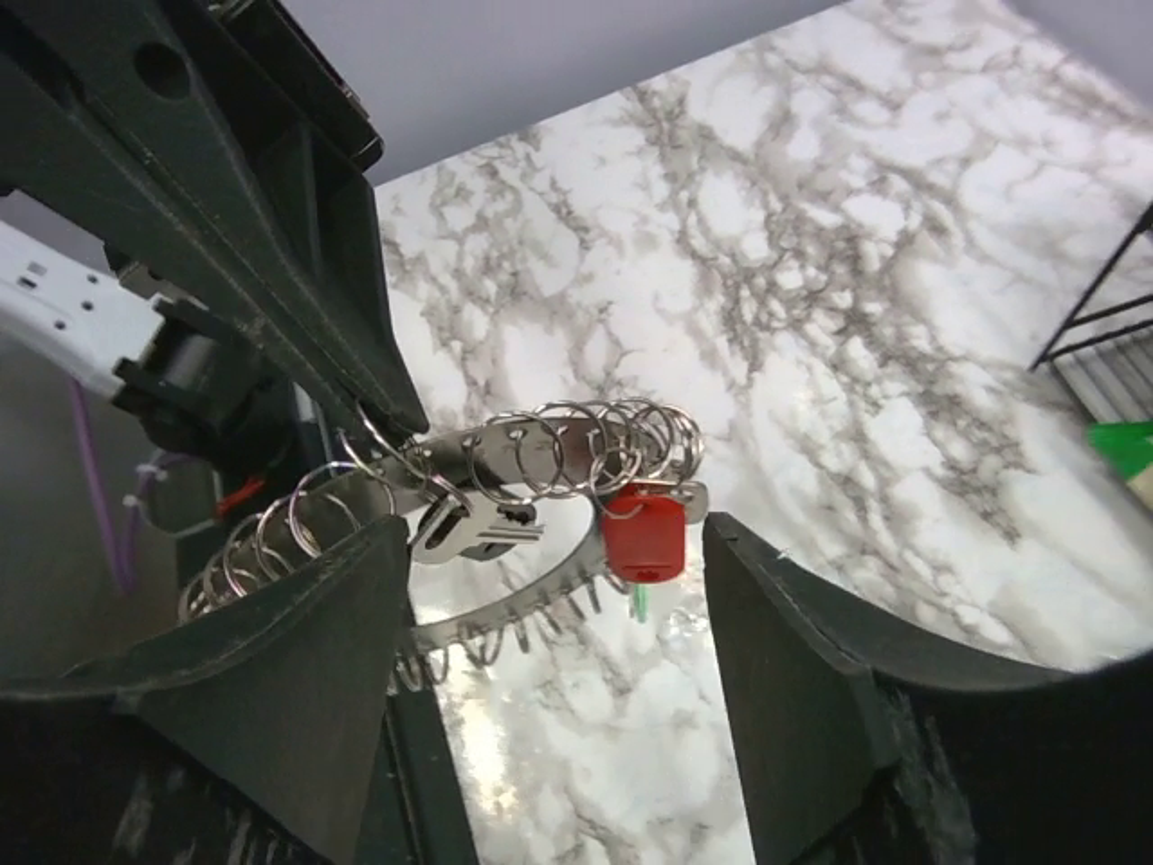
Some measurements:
(1) How many millimeters is the red tag from the camera along each axis? The axes are x right, y down, z forward; give signed x, y, z.
Solution: (17, 27, 184)
(2) Can you work out the 3D position of the silver key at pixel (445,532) relative to the camera? Please use x right, y down, z forward and give the numbers in millimeters.
Solution: (-32, 23, 168)
